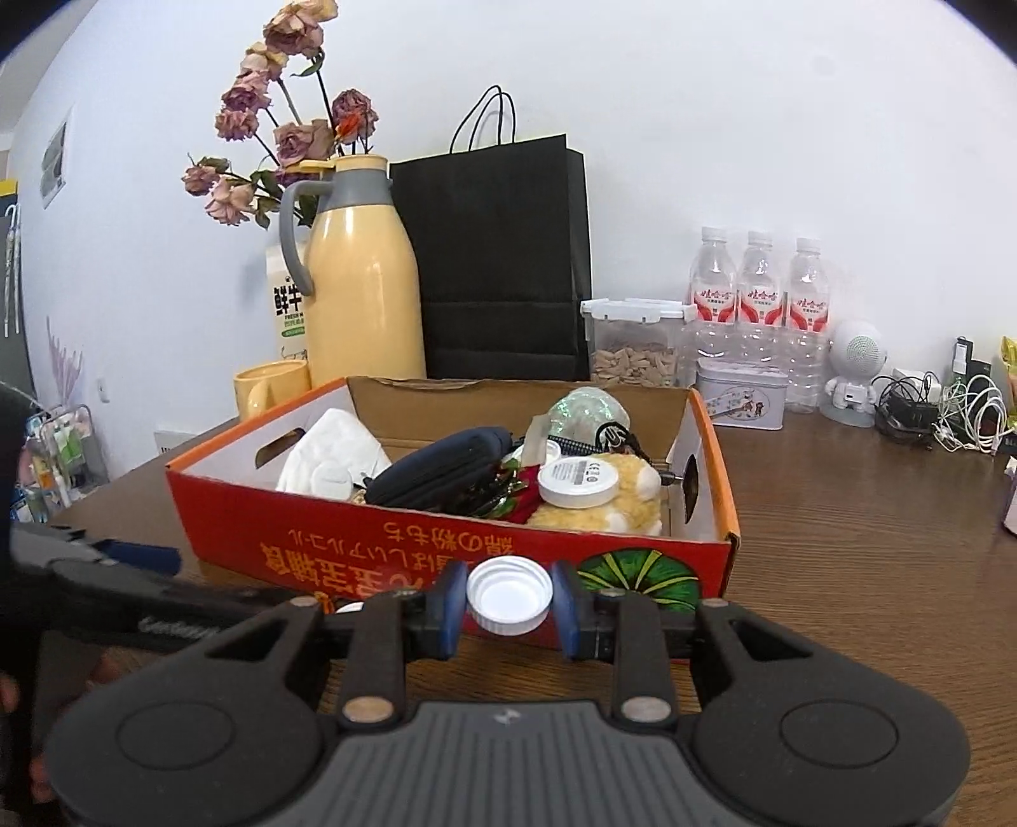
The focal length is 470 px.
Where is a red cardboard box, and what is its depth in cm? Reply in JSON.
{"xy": [294, 541], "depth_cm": 22.6}
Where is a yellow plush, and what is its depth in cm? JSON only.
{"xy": [634, 512], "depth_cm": 24.2}
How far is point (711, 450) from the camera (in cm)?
23.7
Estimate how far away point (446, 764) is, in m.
0.046
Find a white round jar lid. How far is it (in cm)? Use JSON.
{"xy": [573, 481], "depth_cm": 22.8}
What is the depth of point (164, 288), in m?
0.889
